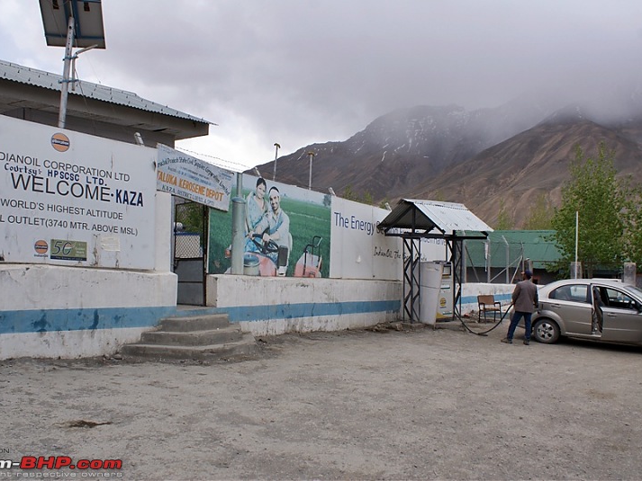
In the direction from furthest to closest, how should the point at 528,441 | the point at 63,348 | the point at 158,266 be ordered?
the point at 158,266, the point at 63,348, the point at 528,441

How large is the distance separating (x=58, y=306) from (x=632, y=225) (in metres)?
29.1

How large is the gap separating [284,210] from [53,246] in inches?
228

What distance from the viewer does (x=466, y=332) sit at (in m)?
15.7

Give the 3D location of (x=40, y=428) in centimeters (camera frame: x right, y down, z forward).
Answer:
(-252, 169, 533)

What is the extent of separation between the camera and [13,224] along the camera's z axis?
8274 millimetres

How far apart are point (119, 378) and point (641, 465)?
5888 mm

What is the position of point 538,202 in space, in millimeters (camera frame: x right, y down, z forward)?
(24576, -4265, 67885)

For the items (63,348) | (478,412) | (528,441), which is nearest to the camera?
(528,441)

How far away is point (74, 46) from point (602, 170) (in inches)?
1102

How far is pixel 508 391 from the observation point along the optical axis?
8.27 metres

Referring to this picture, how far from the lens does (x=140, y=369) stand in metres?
8.23

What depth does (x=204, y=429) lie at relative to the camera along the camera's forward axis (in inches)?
223

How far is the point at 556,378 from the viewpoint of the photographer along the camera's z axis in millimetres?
9439

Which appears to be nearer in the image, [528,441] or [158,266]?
[528,441]

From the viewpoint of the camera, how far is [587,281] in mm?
13476

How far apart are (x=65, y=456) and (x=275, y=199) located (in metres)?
9.06

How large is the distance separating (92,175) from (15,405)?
4.29 meters

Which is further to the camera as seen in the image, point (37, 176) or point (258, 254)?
point (258, 254)

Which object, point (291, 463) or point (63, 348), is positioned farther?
point (63, 348)

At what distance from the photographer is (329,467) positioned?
484cm

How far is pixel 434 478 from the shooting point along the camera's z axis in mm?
4735

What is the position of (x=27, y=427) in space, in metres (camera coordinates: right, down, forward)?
(-2.63, 1.68, 5.33)
